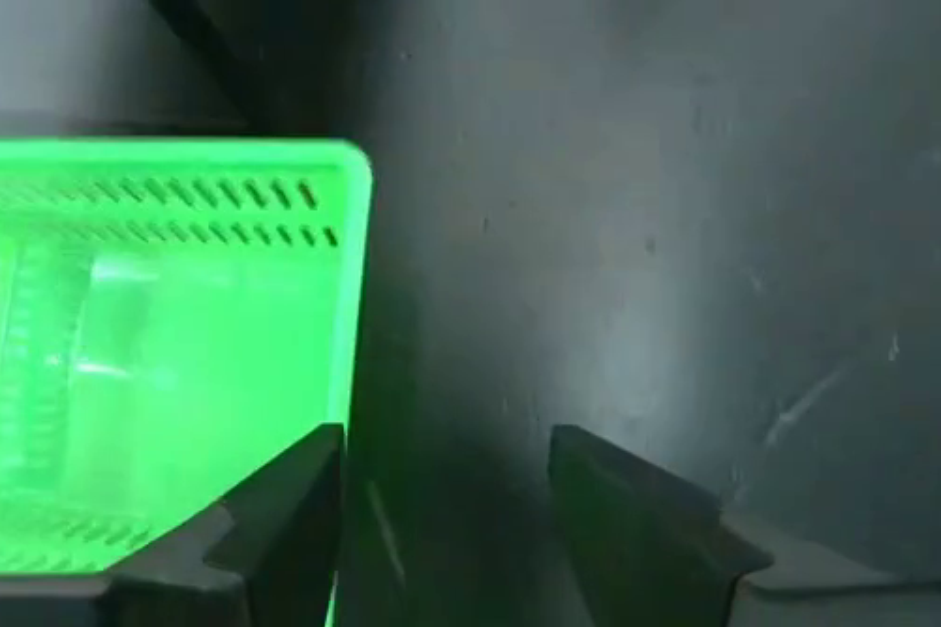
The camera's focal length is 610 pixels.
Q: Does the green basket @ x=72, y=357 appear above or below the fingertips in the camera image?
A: above
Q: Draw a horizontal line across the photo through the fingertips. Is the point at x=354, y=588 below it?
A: yes
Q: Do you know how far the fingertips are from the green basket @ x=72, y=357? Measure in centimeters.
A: 16 centimeters
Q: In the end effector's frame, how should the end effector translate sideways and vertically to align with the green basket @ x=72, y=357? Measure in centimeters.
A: 12 centimeters to the left, 2 centimeters down
